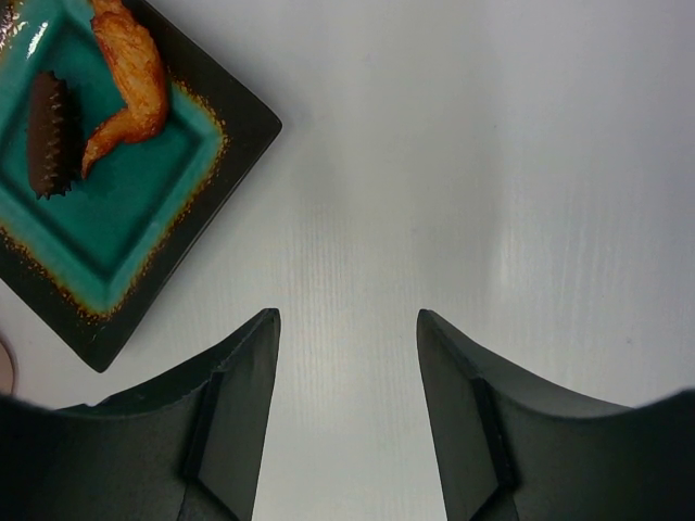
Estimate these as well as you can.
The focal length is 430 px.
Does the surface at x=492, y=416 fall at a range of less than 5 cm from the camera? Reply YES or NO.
NO.
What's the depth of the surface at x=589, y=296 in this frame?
23 cm.
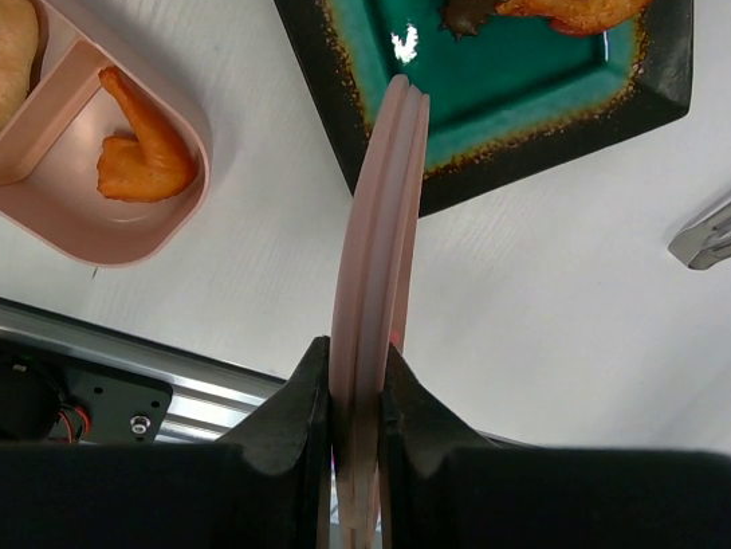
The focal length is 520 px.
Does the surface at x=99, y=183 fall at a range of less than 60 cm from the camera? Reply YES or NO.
YES.
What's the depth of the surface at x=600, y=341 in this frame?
43 cm.
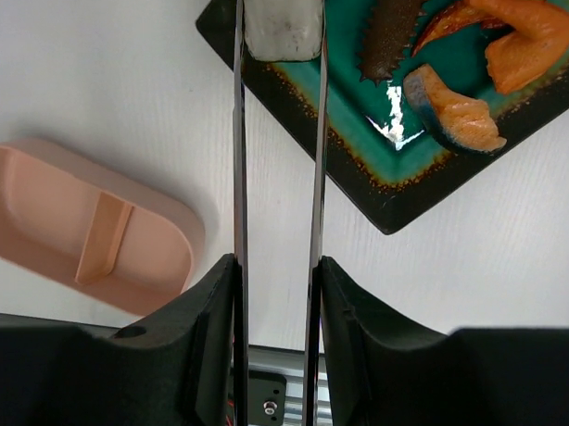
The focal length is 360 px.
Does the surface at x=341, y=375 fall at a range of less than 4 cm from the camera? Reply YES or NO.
NO.
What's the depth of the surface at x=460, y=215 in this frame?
29 cm.
